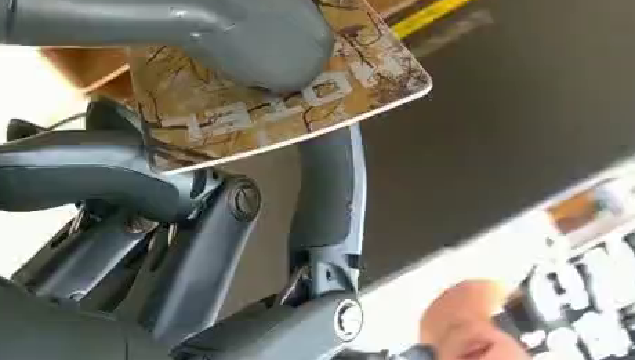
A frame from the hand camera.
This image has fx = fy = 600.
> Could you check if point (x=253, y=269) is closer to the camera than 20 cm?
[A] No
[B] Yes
A
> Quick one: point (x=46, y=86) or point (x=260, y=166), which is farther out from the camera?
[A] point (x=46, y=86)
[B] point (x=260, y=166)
A
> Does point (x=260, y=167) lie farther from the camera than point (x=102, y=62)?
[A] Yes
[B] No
A
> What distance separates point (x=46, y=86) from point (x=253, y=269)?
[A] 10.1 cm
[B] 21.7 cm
B
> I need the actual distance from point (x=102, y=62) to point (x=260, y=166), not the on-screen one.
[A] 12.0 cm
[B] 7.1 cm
A
